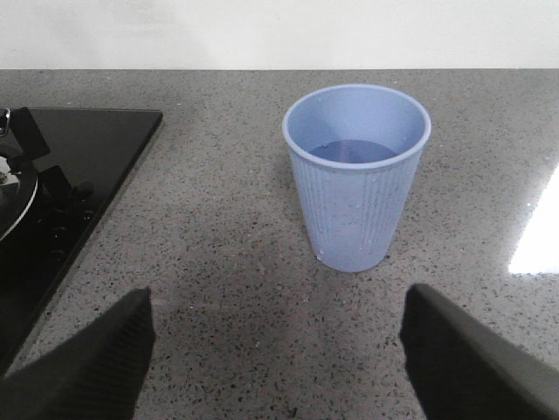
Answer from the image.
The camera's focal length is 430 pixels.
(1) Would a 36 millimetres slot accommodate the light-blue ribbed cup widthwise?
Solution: Nope.
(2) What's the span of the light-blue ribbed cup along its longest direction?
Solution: 113 millimetres.
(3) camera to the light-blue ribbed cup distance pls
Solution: 222 millimetres.
